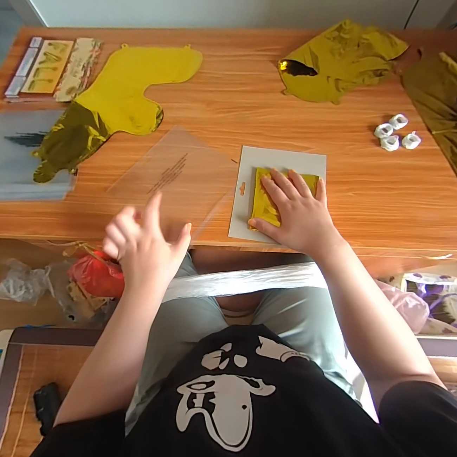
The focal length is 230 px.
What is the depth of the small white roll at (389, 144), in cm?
43.9
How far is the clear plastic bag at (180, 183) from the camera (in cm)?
42.6
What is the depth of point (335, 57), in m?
0.502
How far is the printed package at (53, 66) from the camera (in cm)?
51.6
